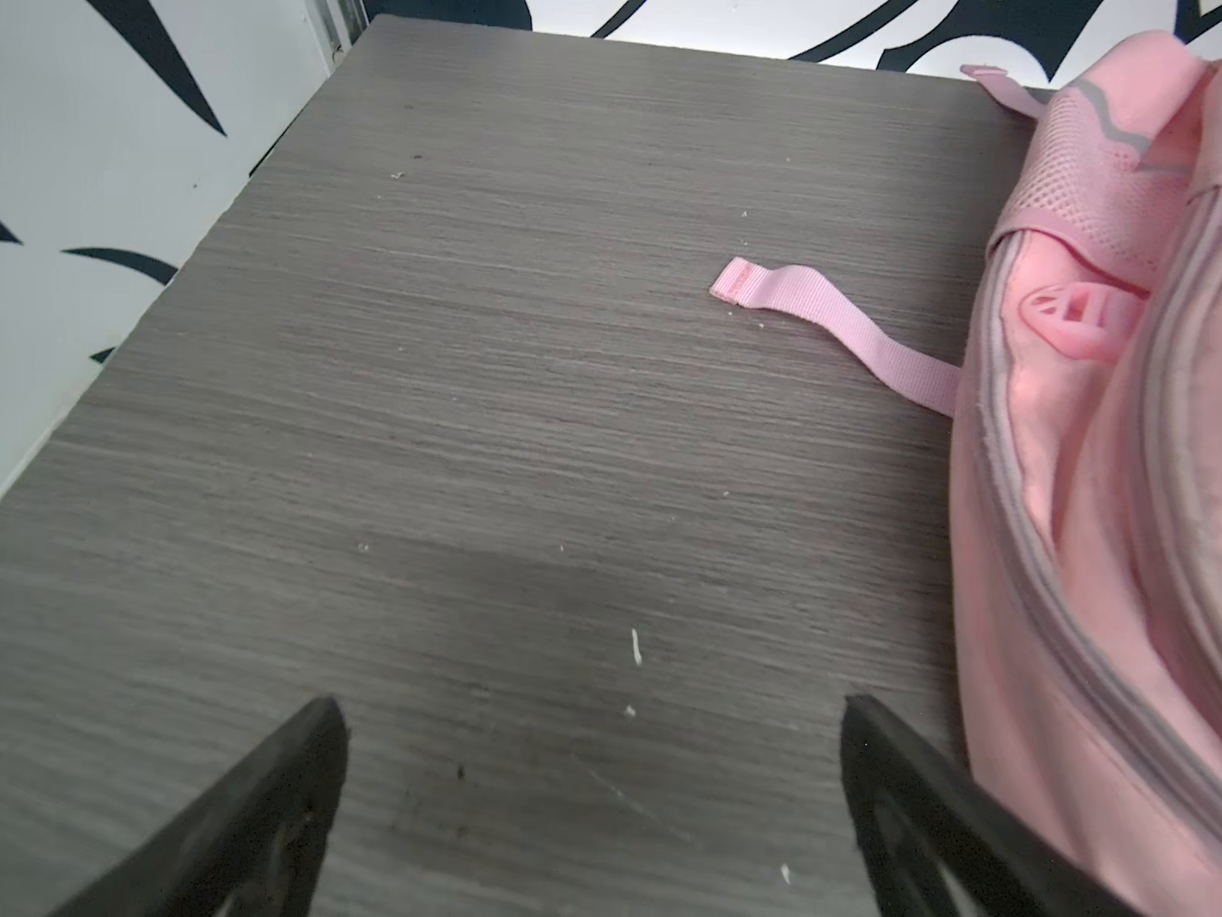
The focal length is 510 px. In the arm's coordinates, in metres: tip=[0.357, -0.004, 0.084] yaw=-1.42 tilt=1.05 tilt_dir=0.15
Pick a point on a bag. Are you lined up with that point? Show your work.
Bag: pixel (1121, 399)
Spot straight below the gripper: (579, 765)
Gap right in the picture ≈ 0.157 m
Gap up in the picture ≈ 0.080 m
Picture right, in the arm's axes = (cos(yaw), sin(yaw)) = (cos(-1.42), sin(-1.42)) = (0.150, -0.989)
Picture up, in the arm's axes = (-sin(yaw), cos(yaw)) = (0.989, 0.150)
Move = gap right · picture right + gap up · picture up = 0.157 · (0.150, -0.989) + 0.080 · (0.989, 0.150) = (0.103, -0.143) m
Target = tip + move = (0.357, -0.004) + (0.103, -0.143) = (0.460, -0.147) m
Distance to move = √(0.103² + (-0.143)²) = 0.176 m
Lined up (within 0.02 m)? 0.176 ≥ 0.02, so no
